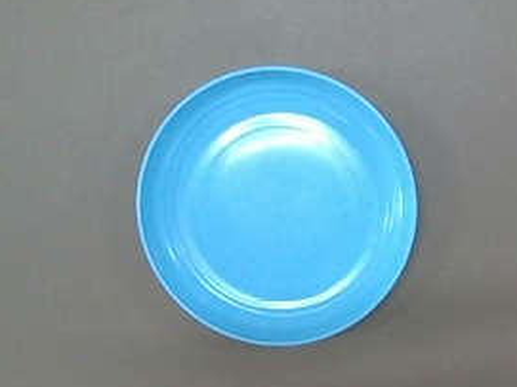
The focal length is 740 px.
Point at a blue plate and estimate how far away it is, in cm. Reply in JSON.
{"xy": [275, 204], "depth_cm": 53.9}
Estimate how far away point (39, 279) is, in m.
0.549
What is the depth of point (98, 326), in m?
0.556
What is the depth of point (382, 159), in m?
0.526
